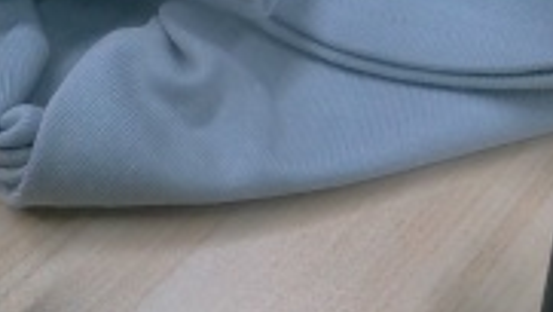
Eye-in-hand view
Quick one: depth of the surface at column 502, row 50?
roughly 13.2 cm
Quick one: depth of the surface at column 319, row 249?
roughly 11.4 cm
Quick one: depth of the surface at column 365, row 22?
roughly 13.6 cm
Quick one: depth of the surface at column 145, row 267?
roughly 10.8 cm
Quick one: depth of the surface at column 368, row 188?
roughly 12.4 cm
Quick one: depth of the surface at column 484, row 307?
roughly 11.0 cm
